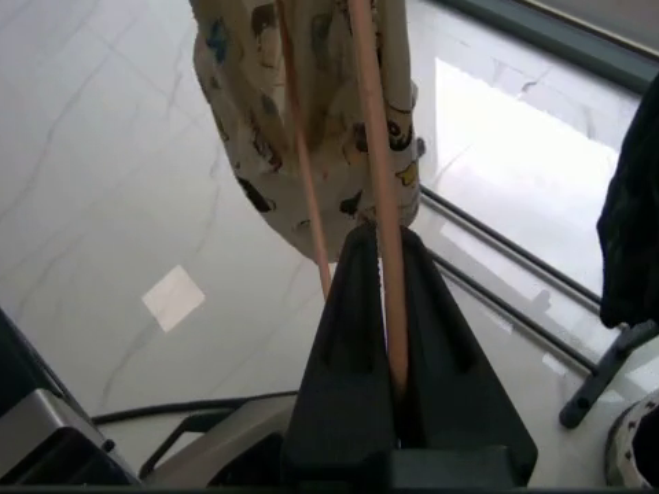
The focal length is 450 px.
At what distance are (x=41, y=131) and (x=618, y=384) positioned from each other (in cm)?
190.6

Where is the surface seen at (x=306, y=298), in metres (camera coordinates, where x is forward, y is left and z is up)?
(1.149, 0.057, -0.134)

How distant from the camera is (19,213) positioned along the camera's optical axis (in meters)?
1.413

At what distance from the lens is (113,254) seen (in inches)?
50.97

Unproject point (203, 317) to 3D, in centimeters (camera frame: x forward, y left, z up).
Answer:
(117.2, 32.8, -18.6)

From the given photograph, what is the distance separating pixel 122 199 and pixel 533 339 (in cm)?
123.1

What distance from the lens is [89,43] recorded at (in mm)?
1782

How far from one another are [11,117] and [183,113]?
2.201 feet

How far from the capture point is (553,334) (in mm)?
1051

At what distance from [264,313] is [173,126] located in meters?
0.755

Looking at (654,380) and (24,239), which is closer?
(654,380)

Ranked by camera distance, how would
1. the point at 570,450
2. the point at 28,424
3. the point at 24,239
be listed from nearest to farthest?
the point at 28,424 → the point at 570,450 → the point at 24,239

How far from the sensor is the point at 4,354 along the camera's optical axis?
0.422 m

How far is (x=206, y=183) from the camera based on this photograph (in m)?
1.368

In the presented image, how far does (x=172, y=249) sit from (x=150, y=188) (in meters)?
0.234

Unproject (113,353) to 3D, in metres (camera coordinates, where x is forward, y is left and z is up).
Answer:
(1.169, 0.565, -0.279)

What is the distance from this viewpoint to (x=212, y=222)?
1.299m

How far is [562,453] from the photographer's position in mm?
926

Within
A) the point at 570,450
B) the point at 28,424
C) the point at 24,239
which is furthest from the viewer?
the point at 24,239

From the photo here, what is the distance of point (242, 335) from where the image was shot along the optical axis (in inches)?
44.71

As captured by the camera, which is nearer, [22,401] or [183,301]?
[22,401]

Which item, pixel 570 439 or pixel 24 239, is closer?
pixel 570 439

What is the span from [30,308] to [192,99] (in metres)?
0.836
